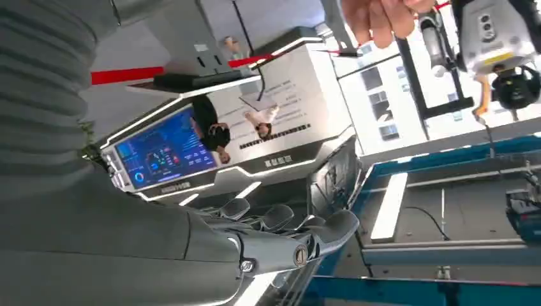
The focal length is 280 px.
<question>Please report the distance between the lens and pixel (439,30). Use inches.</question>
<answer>I'd estimate 64.3 in.</answer>
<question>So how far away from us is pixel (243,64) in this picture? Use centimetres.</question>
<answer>About 185.6 cm from the camera.</answer>
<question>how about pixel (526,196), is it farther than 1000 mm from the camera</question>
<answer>Yes.</answer>
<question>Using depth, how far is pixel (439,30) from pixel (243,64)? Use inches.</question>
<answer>About 48.2 in, straight-line.</answer>
